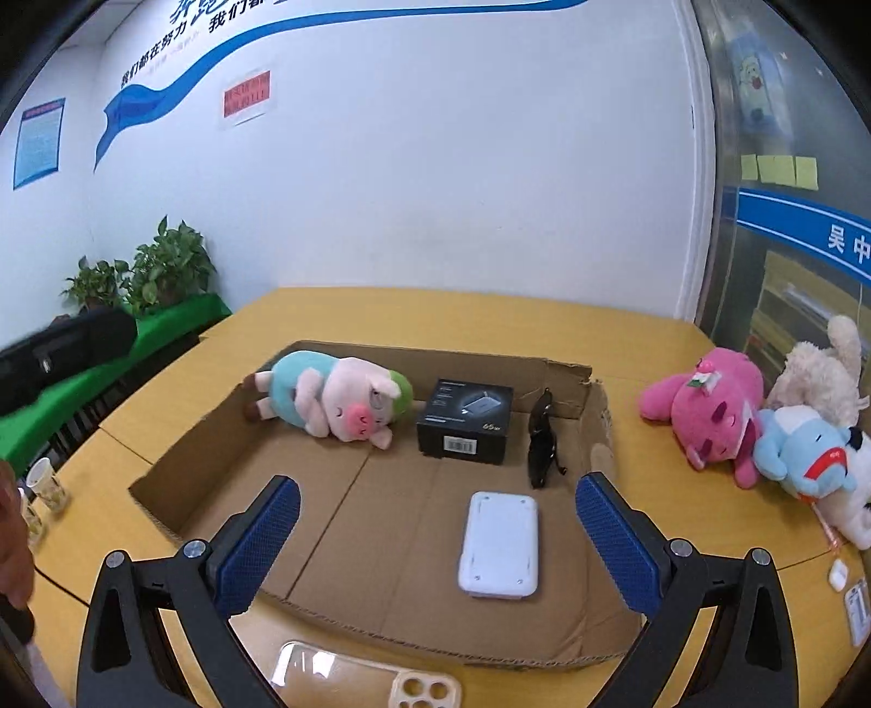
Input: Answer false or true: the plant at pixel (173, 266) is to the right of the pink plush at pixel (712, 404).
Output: false
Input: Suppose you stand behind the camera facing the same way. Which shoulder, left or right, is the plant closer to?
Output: left
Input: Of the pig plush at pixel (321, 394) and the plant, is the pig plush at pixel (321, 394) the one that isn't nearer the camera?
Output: no
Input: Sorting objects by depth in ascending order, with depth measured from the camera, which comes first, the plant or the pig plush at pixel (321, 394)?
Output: the pig plush
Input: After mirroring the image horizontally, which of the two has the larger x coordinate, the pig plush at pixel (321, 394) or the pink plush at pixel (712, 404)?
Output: the pig plush
